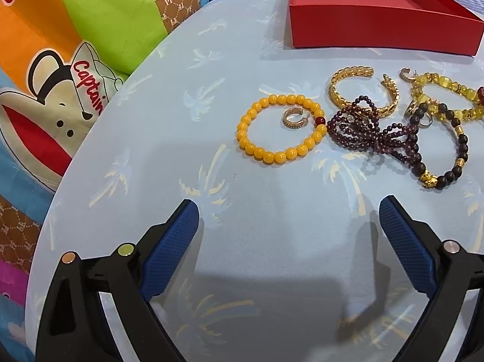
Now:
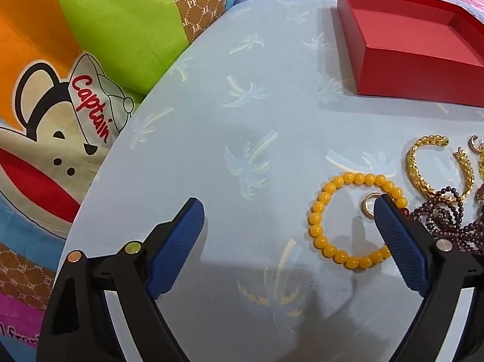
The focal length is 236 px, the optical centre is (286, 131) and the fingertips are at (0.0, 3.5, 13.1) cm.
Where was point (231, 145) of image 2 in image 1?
[189, 90]
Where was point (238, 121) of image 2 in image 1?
[197, 76]
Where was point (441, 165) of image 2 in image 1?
[366, 90]
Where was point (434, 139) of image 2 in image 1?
[358, 70]
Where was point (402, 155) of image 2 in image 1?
[326, 84]
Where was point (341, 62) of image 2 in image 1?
[286, 29]
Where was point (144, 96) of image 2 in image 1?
[129, 75]
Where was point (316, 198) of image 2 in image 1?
[246, 115]
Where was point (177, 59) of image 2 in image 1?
[157, 46]
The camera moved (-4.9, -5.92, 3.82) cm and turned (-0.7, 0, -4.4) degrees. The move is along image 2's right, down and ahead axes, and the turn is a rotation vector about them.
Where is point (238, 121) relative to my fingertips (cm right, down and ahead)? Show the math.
Match in image 1: (197, 76)
Lens distortion: too large to triangulate
Estimated depth ~ 18.8 cm
Right of the camera = (x - centre x) * depth / focal length = (238 - 286) * 18.8 / 236 = -3.8 cm
Down from the camera = (y - centre y) * depth / focal length = (121 - 131) * 18.8 / 236 = -0.8 cm
From the fingertips = (right, down, depth) - fingertips = (-3.8, -0.8, 18.8) - (0.0, 3.5, 13.1) = (-3.8, -4.3, 5.7) cm
Between the fingers? no
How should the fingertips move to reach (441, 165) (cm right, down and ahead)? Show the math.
Match in image 1: (366, 90)
Lens distortion: too large to triangulate
Estimated depth ~ 15.3 cm
Right of the camera ~ 11.9 cm
Down from the camera ~ 2.6 cm
From the fingertips = (right, down, depth) - fingertips = (11.9, 2.6, 15.3) - (0.0, 3.5, 13.1) = (11.9, -0.9, 2.2) cm
Between the fingers? no
